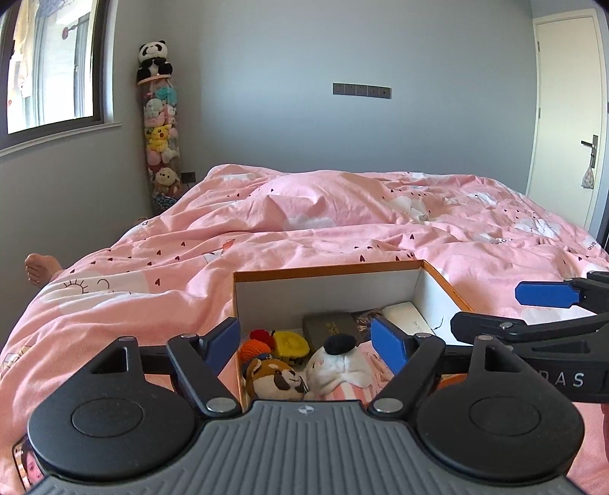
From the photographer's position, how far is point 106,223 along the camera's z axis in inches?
56.85

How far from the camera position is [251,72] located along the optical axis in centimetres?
173.1

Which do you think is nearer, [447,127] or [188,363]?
[188,363]

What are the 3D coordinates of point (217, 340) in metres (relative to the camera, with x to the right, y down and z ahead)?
(-0.035, 0.034, 0.106)

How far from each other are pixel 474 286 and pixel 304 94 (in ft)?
6.105

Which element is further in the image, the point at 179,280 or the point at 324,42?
the point at 324,42

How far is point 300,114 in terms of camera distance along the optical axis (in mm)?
1883

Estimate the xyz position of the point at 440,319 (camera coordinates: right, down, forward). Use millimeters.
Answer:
(203, 98, 384)

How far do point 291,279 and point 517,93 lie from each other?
2.638 metres

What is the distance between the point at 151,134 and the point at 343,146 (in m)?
1.418

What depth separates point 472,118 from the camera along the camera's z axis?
180.0cm

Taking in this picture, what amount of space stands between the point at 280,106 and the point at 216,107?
48.2 cm

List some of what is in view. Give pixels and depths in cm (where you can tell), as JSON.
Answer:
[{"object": "small photo card", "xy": [29, 463]}, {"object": "open orange-rimmed cardboard box", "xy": [327, 284], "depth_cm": 40.2}]

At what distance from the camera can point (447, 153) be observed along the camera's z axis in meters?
1.957

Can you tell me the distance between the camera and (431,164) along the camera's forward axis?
2008 millimetres

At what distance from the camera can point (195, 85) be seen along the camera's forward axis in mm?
1759

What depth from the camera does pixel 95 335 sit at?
0.816 feet

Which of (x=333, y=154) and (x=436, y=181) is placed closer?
(x=436, y=181)
